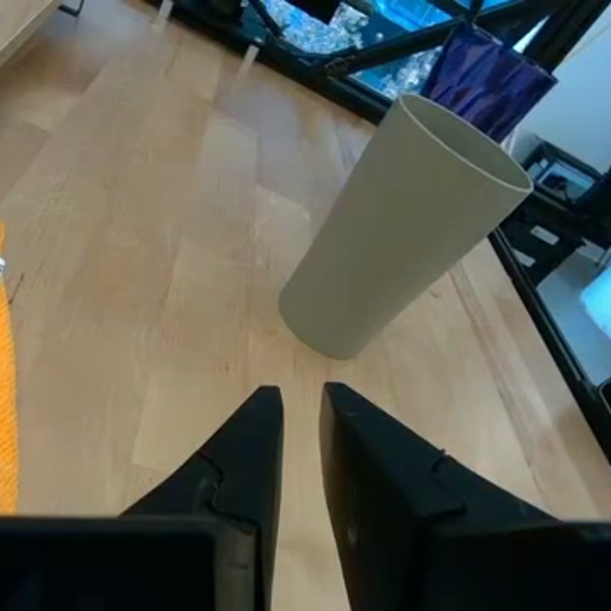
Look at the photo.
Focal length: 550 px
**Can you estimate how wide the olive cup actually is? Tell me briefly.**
roughly 2.6 inches

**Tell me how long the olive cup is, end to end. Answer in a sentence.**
I'd guess 5.8 inches.

